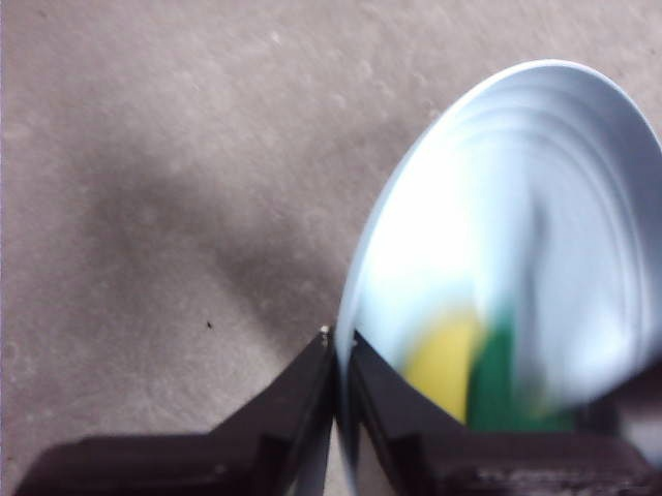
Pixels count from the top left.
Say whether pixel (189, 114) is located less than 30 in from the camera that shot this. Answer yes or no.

Yes.

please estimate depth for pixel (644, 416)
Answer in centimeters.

19.0 cm.

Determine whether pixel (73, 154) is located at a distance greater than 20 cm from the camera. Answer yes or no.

Yes.

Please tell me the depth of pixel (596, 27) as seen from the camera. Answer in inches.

17.7 in.

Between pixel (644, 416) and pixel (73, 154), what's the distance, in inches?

13.4 in.

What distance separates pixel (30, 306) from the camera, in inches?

10.6 in.

